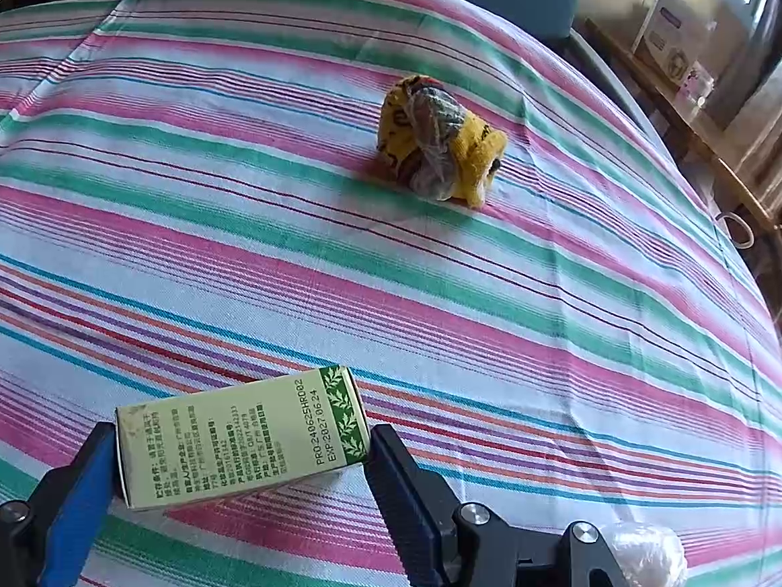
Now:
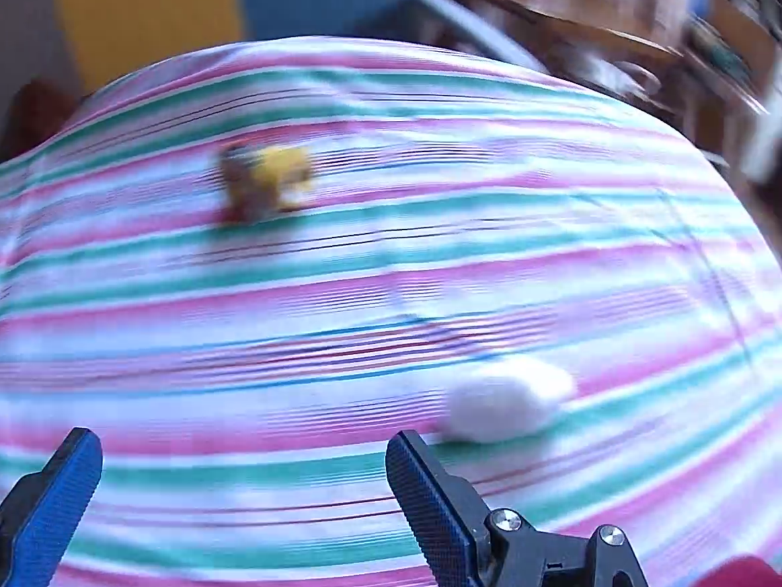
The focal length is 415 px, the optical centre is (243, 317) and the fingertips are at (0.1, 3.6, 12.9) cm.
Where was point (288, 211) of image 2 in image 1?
[458, 202]
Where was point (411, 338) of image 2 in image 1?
[559, 449]
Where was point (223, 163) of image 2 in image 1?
[405, 98]
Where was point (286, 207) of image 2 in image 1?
[461, 197]
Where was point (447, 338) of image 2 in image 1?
[590, 463]
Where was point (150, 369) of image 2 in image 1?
[196, 355]
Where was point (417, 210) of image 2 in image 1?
[584, 277]
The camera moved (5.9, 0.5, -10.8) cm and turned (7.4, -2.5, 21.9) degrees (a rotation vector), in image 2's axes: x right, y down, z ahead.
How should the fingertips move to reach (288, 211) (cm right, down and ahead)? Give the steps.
Same point in image 1: (458, 202)
Lens distortion: too large to triangulate
Depth ≈ 31.0 cm
Right of the camera ≈ 3.5 cm
Down from the camera ≈ -8.2 cm
From the fingertips = (right, down, depth) - fingertips = (3.5, -8.2, 31.0) - (0.1, 3.6, 12.9) = (3.4, -11.8, 18.1) cm
Between the fingers? no
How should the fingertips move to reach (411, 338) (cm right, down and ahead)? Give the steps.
Same point in image 1: (559, 449)
Lens distortion: too large to triangulate
Depth ≈ 23.4 cm
Right of the camera ≈ 10.1 cm
Down from the camera ≈ 1.2 cm
From the fingertips = (right, down, depth) - fingertips = (10.1, 1.2, 23.4) - (0.1, 3.6, 12.9) = (10.0, -2.4, 10.5) cm
Between the fingers? no
